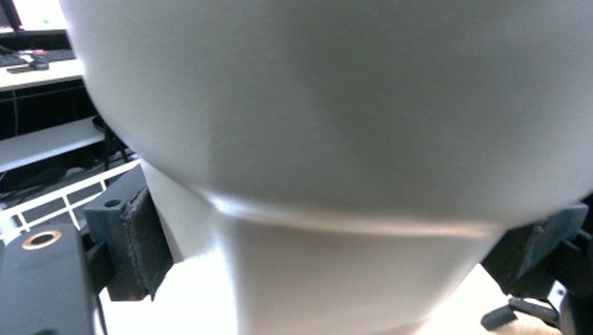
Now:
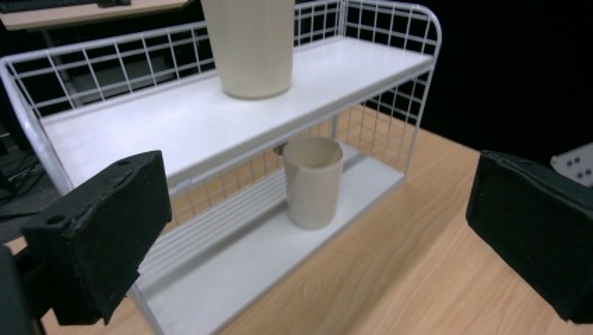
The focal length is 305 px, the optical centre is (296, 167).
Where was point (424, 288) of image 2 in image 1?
out of view
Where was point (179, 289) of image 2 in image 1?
out of view
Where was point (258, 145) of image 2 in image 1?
out of view
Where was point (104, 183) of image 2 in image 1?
on the gripper
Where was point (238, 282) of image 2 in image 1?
out of view
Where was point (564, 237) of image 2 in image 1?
on the gripper
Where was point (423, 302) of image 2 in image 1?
out of view
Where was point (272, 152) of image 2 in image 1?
hidden
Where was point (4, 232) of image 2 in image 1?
out of view
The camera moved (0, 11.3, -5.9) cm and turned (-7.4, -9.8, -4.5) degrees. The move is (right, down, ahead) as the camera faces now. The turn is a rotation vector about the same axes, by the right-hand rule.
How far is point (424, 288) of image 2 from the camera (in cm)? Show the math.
In image 1: out of view, so can't triangulate
Depth by eye ≈ 34.3 cm
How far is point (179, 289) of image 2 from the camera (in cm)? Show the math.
In image 1: out of view, so can't triangulate
Depth by eye ≈ 32.6 cm
